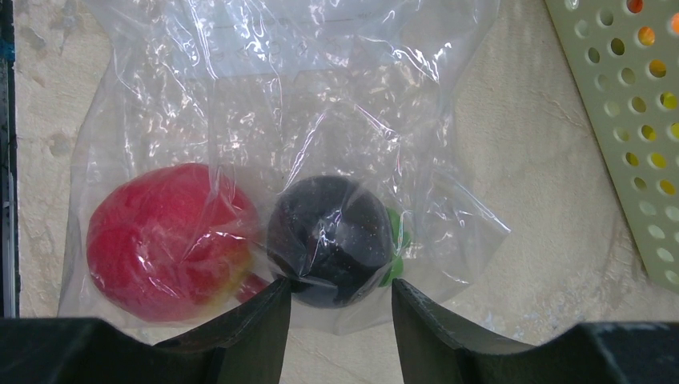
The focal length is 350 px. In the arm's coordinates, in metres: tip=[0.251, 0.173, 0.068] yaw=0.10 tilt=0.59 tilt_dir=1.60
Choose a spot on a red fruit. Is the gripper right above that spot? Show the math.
Red fruit: at (170, 231)
Spot straight below the gripper: (339, 278)
Error right in the picture ≈ -0.069 m
Error up in the picture ≈ 0.022 m
Picture right, in the arm's axes = (cos(yaw), sin(yaw)) = (cos(0.10), sin(0.10)) = (0.995, 0.100)
Picture up, in the arm's axes = (-sin(yaw), cos(yaw)) = (-0.100, 0.995)
Move = error right * picture right + error up * picture up = -0.069 * (0.995, 0.100) + 0.022 * (-0.100, 0.995) = (-0.071, 0.015) m
Goal = tip + move = (0.251, 0.173) + (-0.071, 0.015) = (0.180, 0.188) m
Distance to move = sqrt((-0.071)^2 + 0.015^2) = 0.073 m
Lined up (within 0.02 m)? 0.073 >= 0.02, so no
